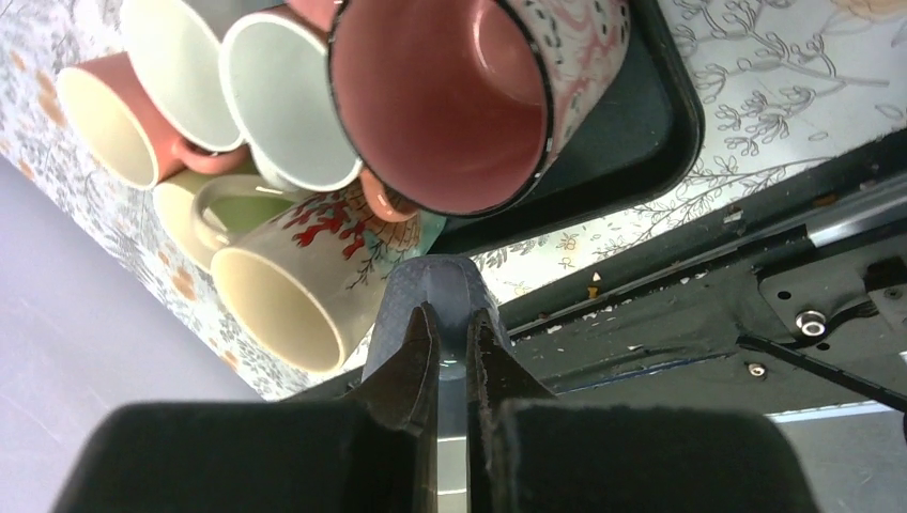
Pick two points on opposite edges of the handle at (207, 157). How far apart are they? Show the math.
Physical span ≈ 4.3 cm
Endpoints: (173, 153), (243, 162)
Apparent span = sqrt((243 - 173)^2 + (162 - 153)^2) = 71 px
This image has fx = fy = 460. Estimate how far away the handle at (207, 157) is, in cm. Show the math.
Depth = focal length * physical span / apparent span = 460 * 4.3 / 71 = 27.9 cm
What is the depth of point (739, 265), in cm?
26.0
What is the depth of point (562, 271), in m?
0.325
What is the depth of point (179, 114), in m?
0.283
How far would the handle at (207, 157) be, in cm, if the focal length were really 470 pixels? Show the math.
Depth = focal length * physical span / apparent span = 470 * 4.3 / 71 = 28.5 cm
